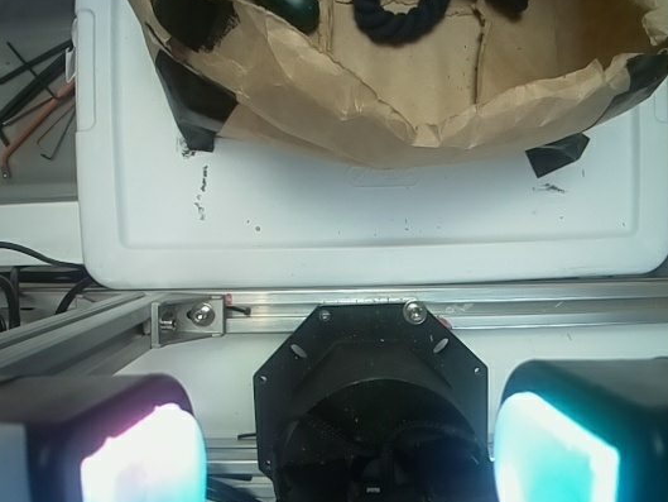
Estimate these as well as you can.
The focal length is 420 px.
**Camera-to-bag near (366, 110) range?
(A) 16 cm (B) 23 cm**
(A)

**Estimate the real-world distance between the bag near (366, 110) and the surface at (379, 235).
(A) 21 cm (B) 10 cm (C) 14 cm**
(C)

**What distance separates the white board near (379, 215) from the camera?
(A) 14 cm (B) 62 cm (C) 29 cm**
(C)

